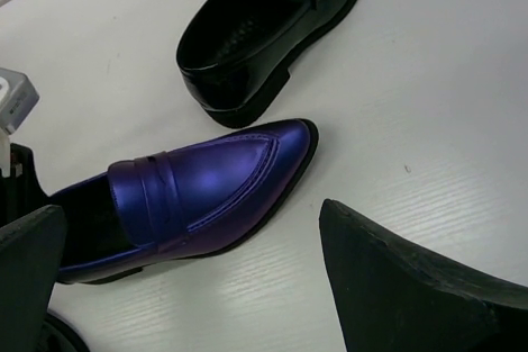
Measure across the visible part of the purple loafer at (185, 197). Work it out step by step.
True size ~ 10.2 cm
Endpoints: (173, 151), (201, 256)
Size in the image = sqrt((201 - 173)**2 + (256 - 151)**2) = 109 px
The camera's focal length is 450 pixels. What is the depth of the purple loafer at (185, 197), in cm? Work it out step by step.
Distance from the camera = focal length * true size / size in the image = 450 * 10.2 / 109 = 42.1 cm
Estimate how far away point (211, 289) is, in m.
0.43
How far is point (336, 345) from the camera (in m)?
0.37
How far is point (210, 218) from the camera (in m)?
0.39
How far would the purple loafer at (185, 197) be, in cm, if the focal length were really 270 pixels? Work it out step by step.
Distance from the camera = focal length * true size / size in the image = 270 * 10.2 / 109 = 25.3 cm
